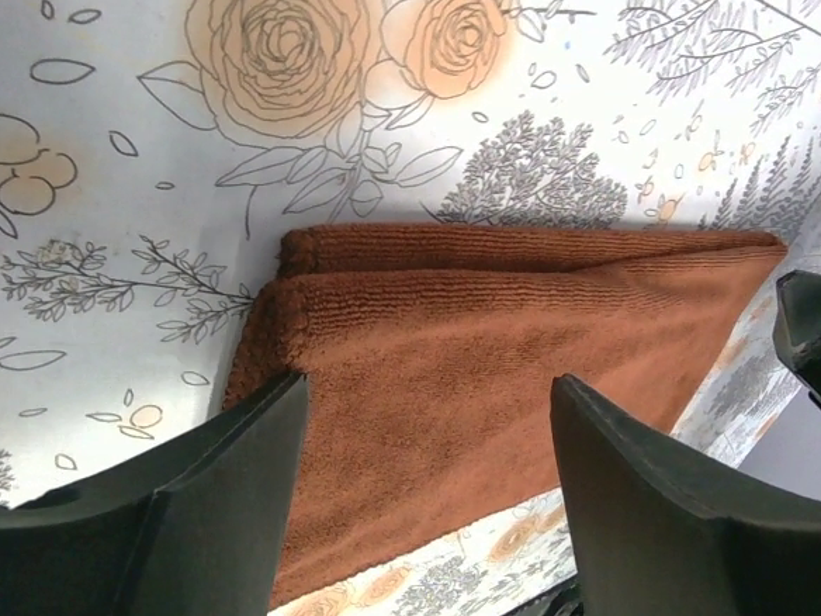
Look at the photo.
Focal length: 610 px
Prompt: How much reach is still needed along the approach axis to get level with the brown towel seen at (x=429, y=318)? No need to be exact.
Response: Still 2 cm.

